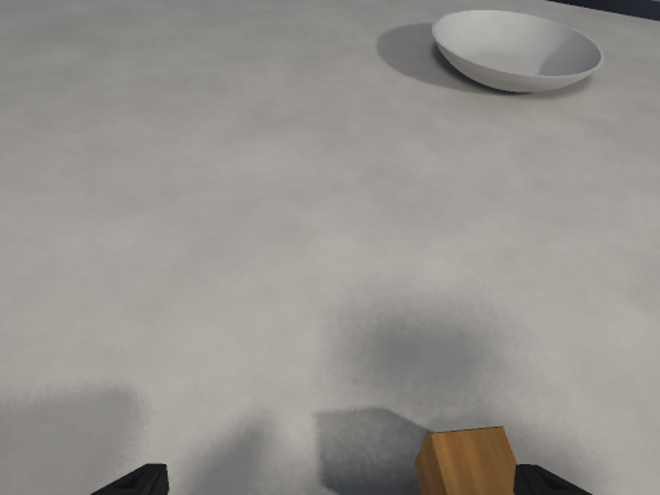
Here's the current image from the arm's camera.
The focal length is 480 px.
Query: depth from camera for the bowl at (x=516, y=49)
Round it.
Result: 18 inches
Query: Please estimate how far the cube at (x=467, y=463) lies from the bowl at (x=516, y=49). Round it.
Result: 16 inches
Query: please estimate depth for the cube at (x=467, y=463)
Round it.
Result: 6 inches
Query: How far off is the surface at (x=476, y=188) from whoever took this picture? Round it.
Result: 12 inches
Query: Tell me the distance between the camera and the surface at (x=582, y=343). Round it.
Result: 9 inches
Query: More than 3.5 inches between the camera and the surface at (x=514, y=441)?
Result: yes
